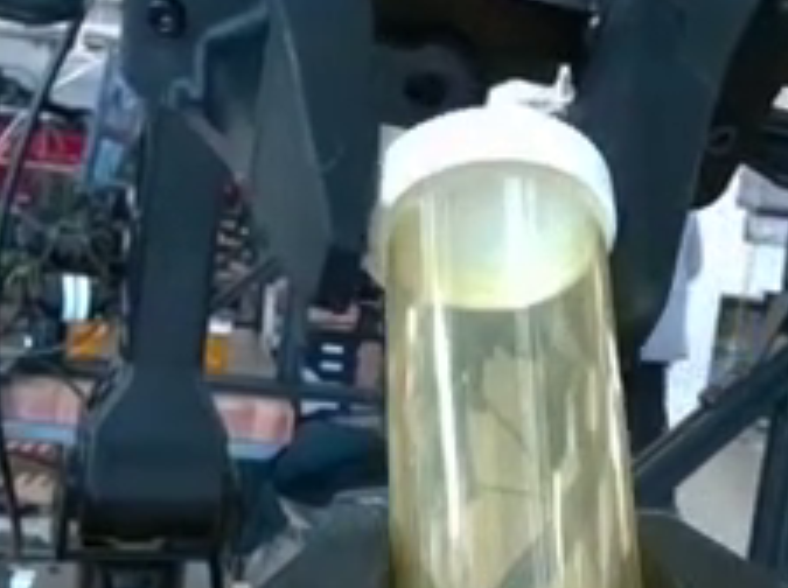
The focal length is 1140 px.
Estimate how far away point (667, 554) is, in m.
0.095
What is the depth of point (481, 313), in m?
0.107
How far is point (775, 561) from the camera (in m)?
0.637
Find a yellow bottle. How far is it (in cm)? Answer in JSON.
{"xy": [513, 446], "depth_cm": 9.9}
